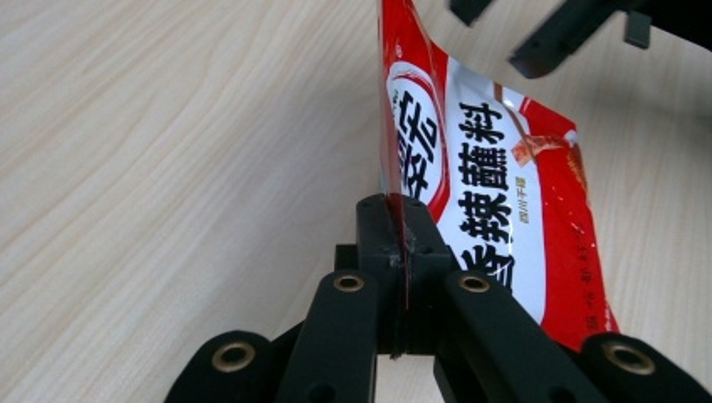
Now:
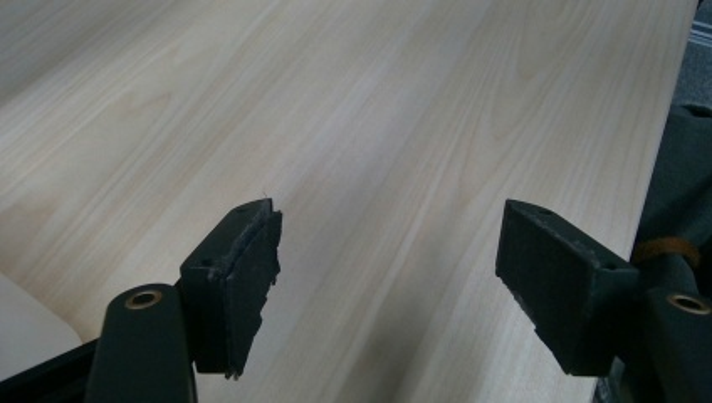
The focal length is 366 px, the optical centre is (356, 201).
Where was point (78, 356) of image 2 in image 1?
on the gripper
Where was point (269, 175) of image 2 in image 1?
out of view
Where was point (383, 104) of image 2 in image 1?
out of view
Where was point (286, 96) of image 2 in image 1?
out of view
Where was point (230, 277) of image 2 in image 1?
on the gripper
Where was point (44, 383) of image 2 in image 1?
on the gripper
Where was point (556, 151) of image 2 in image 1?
out of view
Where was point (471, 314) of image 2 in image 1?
out of view
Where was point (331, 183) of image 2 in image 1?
out of view
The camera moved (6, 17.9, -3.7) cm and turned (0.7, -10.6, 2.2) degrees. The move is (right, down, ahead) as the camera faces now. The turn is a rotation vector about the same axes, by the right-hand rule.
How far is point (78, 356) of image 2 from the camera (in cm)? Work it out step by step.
In image 1: it moves with the camera, so can't triangulate
Estimated depth ≈ 6.2 cm
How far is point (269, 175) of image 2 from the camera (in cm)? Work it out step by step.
In image 1: out of view, so can't triangulate
Estimated depth ≈ 17.7 cm
